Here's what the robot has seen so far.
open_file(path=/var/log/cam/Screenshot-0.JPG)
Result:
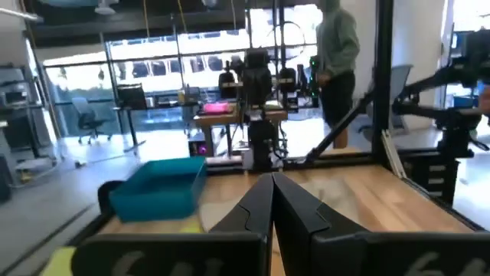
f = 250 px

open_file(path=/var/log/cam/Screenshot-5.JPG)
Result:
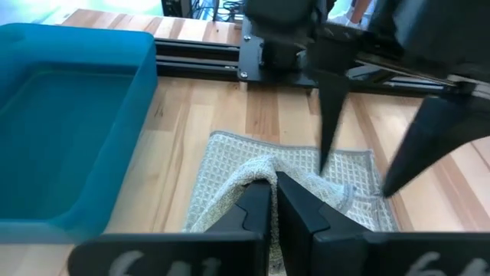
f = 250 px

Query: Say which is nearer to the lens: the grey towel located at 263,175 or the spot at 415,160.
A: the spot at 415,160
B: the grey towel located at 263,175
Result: B
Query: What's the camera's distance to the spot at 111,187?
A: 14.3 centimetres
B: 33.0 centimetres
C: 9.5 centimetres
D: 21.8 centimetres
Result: D
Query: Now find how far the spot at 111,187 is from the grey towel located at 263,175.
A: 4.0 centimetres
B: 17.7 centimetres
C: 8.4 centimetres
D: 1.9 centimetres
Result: B
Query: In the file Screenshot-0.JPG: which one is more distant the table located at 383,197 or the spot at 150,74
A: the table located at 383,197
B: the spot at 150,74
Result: B
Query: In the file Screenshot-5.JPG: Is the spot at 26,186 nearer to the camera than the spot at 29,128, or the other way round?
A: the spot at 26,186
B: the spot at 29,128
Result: A
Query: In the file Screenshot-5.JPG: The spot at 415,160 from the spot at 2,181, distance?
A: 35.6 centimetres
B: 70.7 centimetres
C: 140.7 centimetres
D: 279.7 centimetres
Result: A
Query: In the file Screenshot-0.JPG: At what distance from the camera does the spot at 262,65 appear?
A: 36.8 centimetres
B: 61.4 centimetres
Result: B
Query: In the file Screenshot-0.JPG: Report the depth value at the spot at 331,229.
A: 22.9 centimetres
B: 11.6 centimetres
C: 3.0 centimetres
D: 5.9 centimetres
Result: D
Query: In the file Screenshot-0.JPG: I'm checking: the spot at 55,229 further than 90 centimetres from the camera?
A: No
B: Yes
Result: B
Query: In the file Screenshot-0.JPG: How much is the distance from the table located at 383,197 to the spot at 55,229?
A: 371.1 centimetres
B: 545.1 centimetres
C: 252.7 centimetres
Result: C
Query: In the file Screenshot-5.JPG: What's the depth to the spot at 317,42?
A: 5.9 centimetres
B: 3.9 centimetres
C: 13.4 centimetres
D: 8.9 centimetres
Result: C
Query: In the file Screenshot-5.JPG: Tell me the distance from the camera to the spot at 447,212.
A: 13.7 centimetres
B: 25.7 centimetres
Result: B
